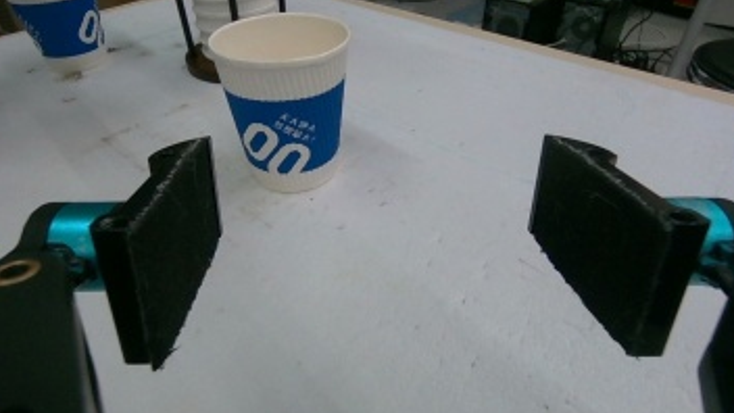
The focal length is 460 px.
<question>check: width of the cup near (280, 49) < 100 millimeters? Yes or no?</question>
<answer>Yes.</answer>
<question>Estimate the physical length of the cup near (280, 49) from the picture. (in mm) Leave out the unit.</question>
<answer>110</answer>
